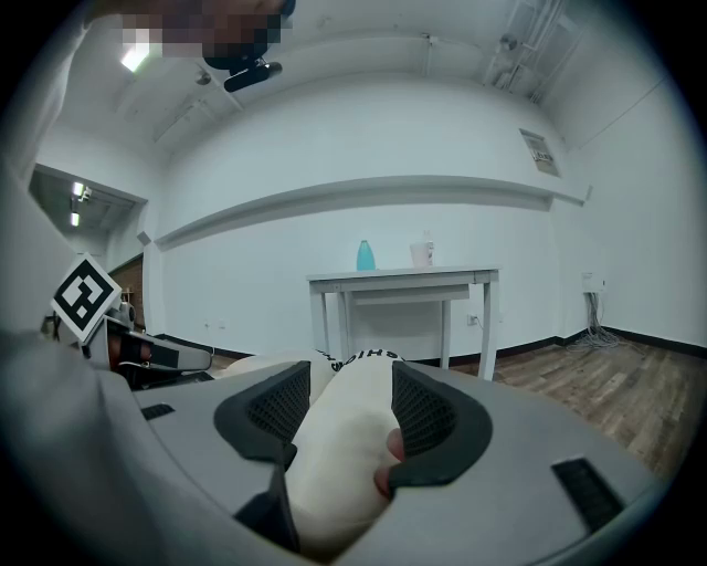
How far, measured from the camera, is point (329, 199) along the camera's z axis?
4.225ft

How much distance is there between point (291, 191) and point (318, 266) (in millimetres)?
657

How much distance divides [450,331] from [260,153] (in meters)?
2.24

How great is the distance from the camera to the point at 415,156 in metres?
1.03

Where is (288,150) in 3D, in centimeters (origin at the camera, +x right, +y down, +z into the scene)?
(-54.6, -115.9, 120.8)

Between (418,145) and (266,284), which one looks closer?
(418,145)

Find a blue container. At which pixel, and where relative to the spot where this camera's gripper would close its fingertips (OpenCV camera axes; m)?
(363, 255), offset (0.063, -0.160, 0.580)

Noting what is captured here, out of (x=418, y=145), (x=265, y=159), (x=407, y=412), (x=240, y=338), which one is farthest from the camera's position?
(x=240, y=338)

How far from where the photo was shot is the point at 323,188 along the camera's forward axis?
3.949ft

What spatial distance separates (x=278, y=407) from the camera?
6.3cm

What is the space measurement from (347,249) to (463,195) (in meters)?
1.04

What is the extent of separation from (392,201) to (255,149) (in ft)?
4.78

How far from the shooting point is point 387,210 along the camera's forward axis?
3.962 feet

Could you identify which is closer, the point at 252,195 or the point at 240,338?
the point at 252,195

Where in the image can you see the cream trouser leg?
[343, 442]

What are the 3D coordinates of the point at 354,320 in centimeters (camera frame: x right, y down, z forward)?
(2.6, 28.7, 121.8)

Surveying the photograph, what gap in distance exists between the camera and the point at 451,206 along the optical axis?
3.672 feet

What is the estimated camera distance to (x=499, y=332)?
1.04 metres

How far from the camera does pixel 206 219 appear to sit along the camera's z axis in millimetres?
1426

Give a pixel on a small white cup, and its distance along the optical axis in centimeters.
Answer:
[422, 253], 63.1 centimeters
